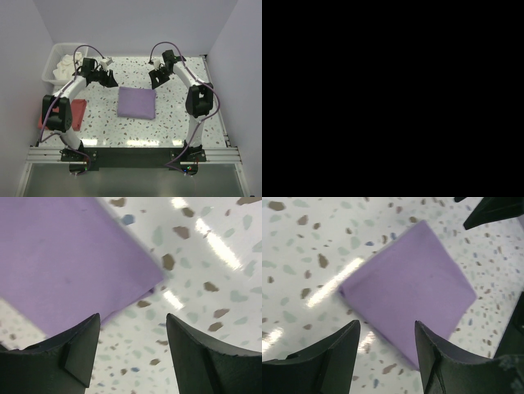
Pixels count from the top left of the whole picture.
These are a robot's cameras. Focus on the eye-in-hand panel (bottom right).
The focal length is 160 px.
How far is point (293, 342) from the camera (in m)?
0.230
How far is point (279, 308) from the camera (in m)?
0.227
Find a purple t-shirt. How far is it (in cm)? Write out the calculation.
Location: (413, 279)
Edge pixels: (378, 253), (448, 337)
Size in pixels = √((448 − 378)² + (337 − 253)²) = 109 px
Actual size ≈ 24.0 cm
Distance from the camera = focal length × actual size / size in pixels = 160 × 24.0 / 109 = 35.2 cm
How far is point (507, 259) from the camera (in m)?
0.512
